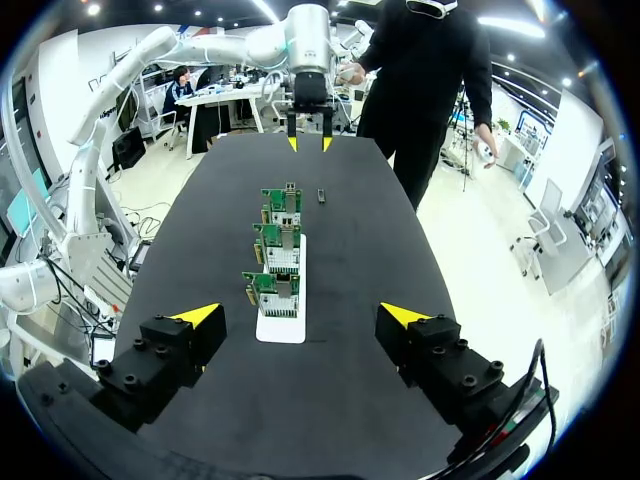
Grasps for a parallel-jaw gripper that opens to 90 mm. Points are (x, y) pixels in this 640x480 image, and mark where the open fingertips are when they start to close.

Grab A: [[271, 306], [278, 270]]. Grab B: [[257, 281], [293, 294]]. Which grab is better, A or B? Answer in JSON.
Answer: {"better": "A", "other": "too_narrow"}

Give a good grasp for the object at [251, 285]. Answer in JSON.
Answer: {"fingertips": [[237, 290], [311, 284]]}

